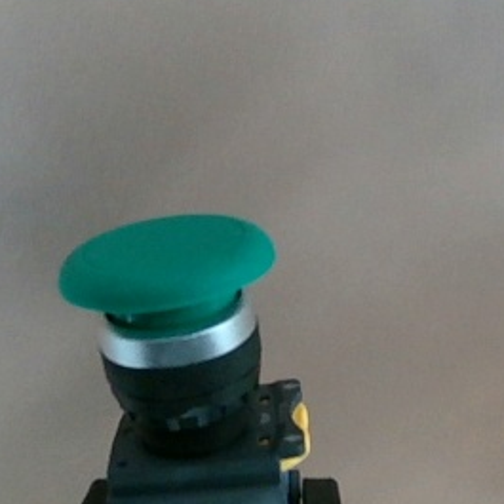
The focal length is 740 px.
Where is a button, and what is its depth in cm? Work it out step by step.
Pixel: (172, 267)
Opposite edges: (59, 274), (265, 274)
Size in pixels = 265 - 59 = 206 px
Physical size ≈ 3.6 cm
Distance = focal length · physical size / size in pixels = 740 · 3.6 / 206 = 12.9 cm
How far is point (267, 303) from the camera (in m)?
0.297
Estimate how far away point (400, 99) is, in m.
0.260
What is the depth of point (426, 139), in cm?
26.7
